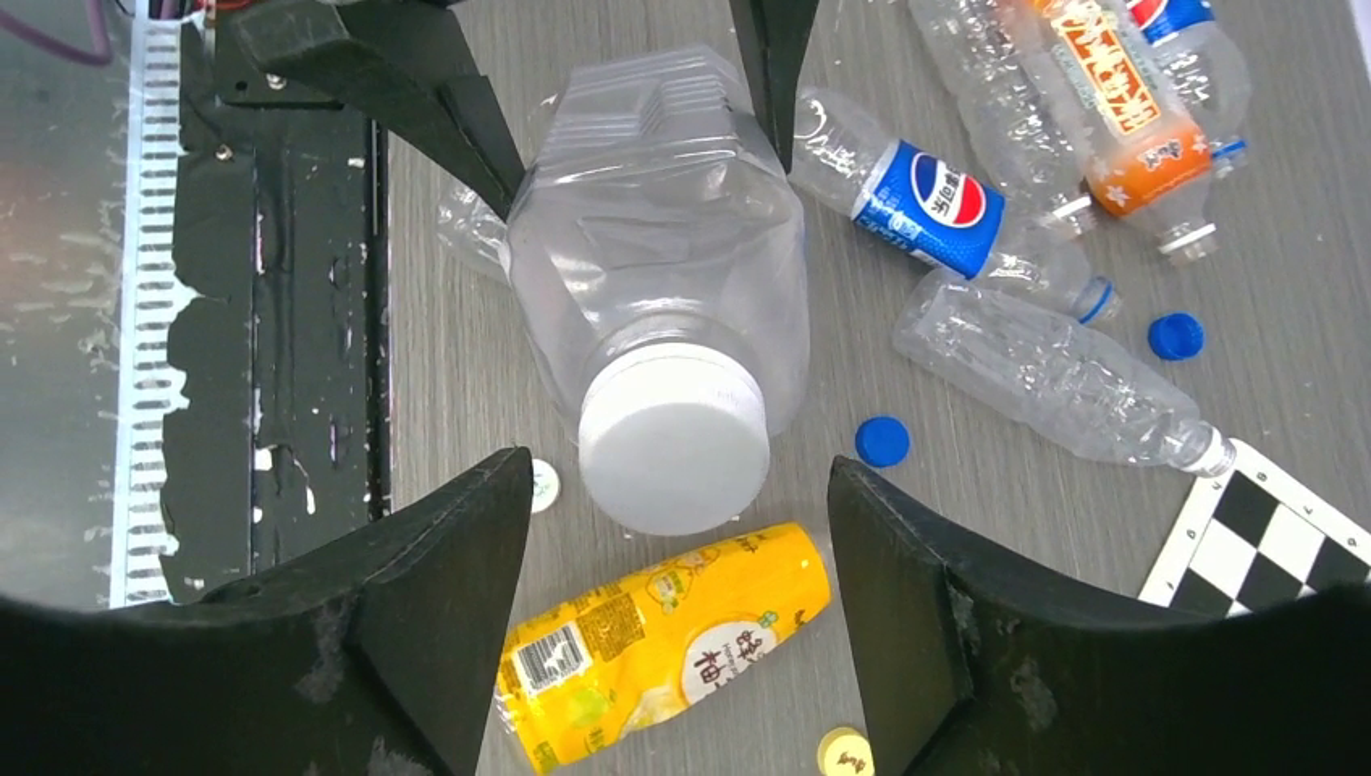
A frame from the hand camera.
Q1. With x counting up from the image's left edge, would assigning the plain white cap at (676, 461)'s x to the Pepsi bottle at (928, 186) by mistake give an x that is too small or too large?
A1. too small

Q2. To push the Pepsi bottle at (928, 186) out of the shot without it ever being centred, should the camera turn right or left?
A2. left

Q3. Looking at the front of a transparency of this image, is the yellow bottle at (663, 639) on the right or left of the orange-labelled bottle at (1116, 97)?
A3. left

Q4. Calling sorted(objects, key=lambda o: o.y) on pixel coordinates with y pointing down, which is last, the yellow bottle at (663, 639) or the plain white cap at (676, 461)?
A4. the yellow bottle

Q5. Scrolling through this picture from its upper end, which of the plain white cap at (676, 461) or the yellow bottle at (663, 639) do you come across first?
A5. the plain white cap

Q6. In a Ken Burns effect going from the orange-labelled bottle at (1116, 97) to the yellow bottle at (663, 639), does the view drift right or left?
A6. left

